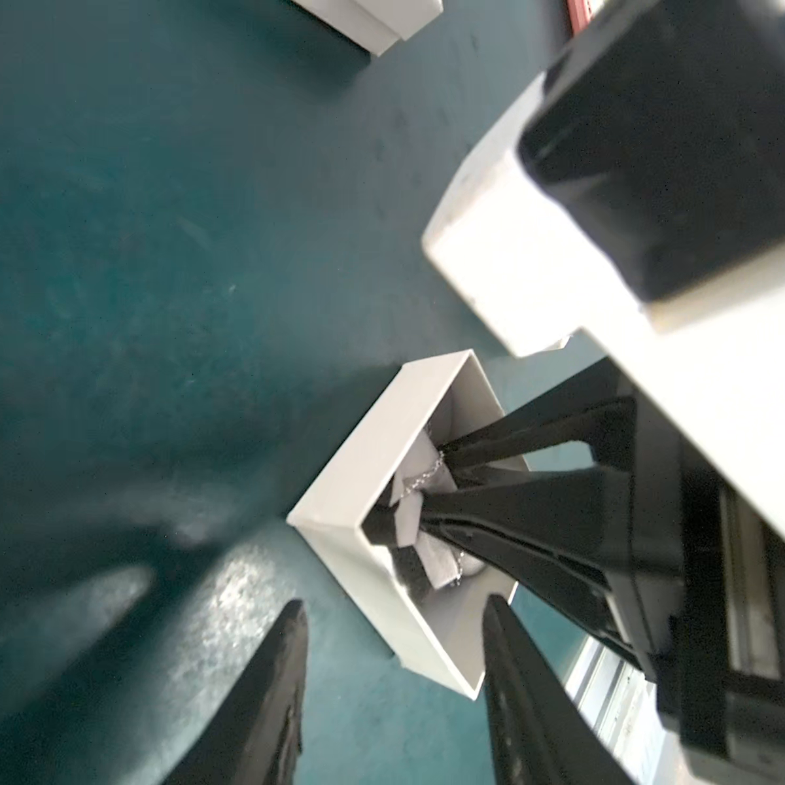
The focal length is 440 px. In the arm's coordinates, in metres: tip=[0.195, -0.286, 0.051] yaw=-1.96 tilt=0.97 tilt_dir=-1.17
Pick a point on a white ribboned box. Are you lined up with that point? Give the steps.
White ribboned box: at (451, 628)
Spot straight below the gripper: (286, 587)
Gap right in the picture ≈ 0.055 m
Gap up in the picture ≈ -0.020 m
Picture right, in the arm's axes = (cos(yaw), sin(yaw)) = (cos(-1.96), sin(-1.96)) = (-0.379, -0.925)
Picture up, in the arm's axes = (-sin(yaw), cos(yaw)) = (0.925, -0.379)
Move = gap right × picture right + gap up × picture up = 0.055 × (-0.379, -0.925) + (-0.020) × (0.925, -0.379) = (-0.039, -0.043) m
Goal = tip + move = (0.195, -0.286) + (-0.039, -0.043) = (0.156, -0.329) m
Distance to move = √((-0.039)² + (-0.043)²) = 0.058 m
Lined up (within 0.02 m)? 0.058 ≥ 0.02, so no
